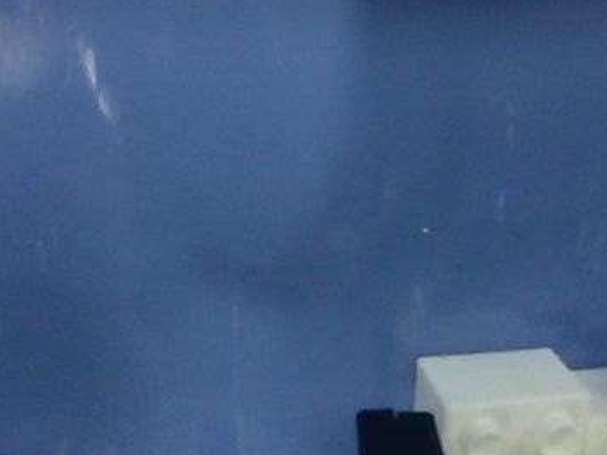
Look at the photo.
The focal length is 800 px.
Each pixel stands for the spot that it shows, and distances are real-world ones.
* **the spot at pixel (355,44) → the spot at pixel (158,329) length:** 7.0 cm.
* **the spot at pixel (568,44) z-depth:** 16.0 cm.
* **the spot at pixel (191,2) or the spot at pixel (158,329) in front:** The spot at pixel (191,2).
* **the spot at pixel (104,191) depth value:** 15.5 cm.
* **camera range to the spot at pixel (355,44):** 15.3 cm.
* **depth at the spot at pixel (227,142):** 15.5 cm.
